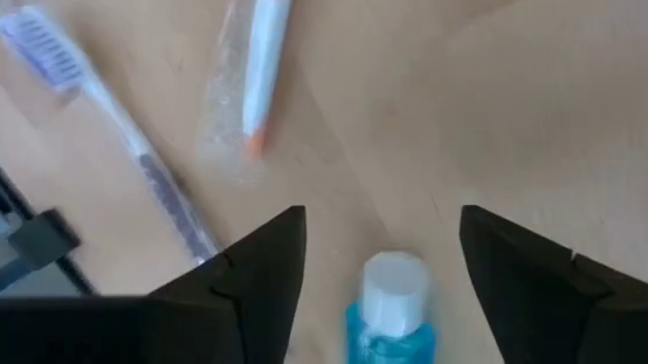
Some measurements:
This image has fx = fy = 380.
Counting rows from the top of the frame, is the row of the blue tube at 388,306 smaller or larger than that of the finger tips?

larger

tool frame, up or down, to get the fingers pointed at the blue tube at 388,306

down

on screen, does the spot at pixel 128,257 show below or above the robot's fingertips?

below

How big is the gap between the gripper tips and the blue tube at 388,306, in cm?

about 4.9cm

